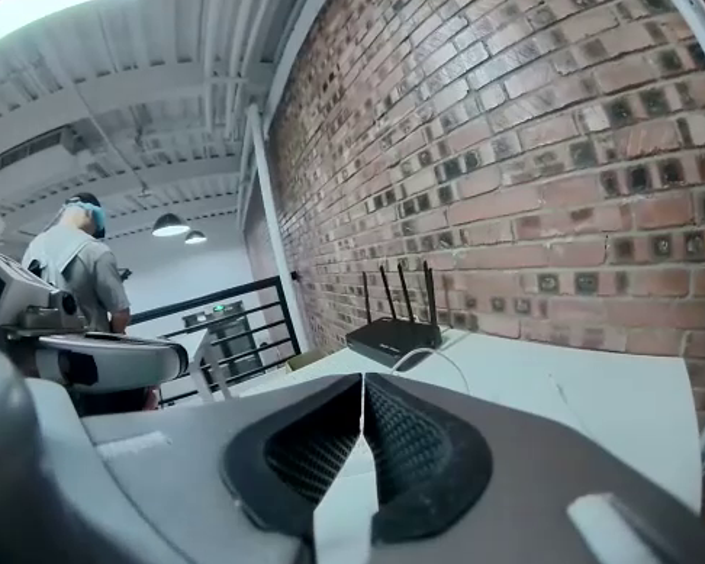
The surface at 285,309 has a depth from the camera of 191.2 cm.
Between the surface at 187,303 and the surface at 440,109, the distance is 189.5 cm.
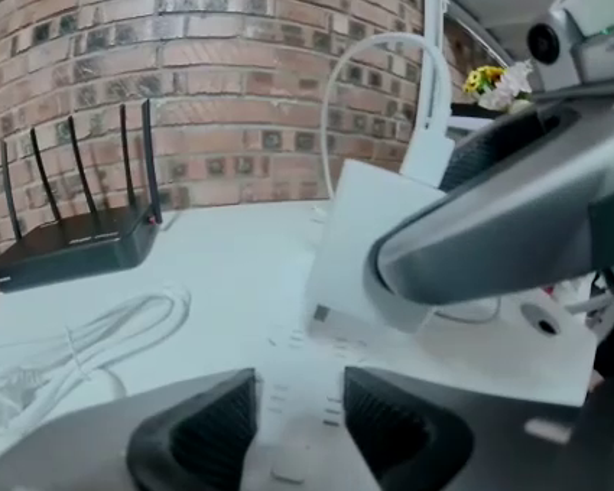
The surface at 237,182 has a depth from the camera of 46.9 cm.
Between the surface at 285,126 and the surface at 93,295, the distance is 47.0 cm.
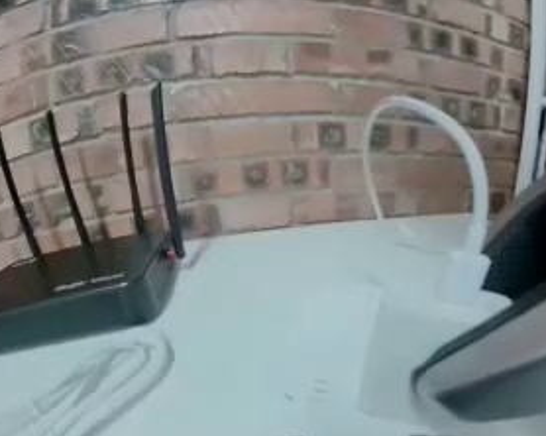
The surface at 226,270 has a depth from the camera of 36.1 cm.
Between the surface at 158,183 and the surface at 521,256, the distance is 47.0 cm.
